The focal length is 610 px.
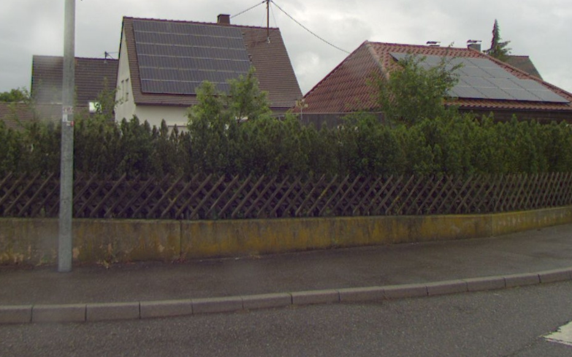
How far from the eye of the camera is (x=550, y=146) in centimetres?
1210

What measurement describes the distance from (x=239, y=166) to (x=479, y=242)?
12.8 ft

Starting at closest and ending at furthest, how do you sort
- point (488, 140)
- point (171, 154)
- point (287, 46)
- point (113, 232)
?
point (113, 232) < point (171, 154) < point (488, 140) < point (287, 46)

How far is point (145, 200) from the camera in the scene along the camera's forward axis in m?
7.69

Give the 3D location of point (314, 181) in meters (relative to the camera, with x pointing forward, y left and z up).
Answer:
(9.12, -0.39, -0.03)

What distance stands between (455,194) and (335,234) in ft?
8.45

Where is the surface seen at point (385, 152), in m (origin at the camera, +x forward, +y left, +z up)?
(9.04, -1.39, 0.36)

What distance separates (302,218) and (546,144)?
5.64m

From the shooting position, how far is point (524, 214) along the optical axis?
1054cm

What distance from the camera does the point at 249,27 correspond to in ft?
115

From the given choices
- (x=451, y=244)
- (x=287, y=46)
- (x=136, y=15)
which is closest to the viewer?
(x=451, y=244)

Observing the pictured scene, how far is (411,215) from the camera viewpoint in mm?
9297

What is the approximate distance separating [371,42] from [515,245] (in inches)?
564

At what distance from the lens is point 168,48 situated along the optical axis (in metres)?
31.8

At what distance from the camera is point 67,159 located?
25.7 ft

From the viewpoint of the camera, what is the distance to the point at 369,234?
8985 mm

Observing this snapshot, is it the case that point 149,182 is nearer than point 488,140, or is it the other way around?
point 149,182

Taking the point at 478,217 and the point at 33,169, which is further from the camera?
the point at 478,217

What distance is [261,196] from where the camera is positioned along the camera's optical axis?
8265 mm

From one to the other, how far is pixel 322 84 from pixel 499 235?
1500 centimetres

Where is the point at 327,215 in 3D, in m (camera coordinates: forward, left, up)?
(8.67, -0.54, -0.48)

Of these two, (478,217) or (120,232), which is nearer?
(120,232)

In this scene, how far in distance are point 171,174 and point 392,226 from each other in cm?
325
